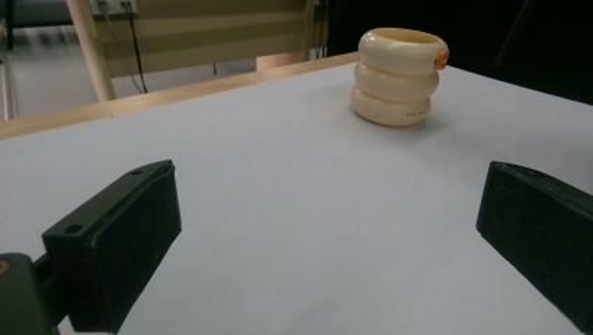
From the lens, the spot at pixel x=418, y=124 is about three hundred ninety-one millimetres away.
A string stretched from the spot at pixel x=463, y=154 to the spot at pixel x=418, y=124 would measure seventy-two millimetres.
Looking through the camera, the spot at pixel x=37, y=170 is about two hundred sixty-eight millimetres away.
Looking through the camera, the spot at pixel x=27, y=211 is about two hundred thirty millimetres away.
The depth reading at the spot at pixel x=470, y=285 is two hundred two millimetres.
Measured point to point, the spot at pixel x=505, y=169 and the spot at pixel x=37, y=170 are three hundred forty-four millimetres apart.
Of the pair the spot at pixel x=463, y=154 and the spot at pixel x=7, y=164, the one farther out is the spot at pixel x=463, y=154.
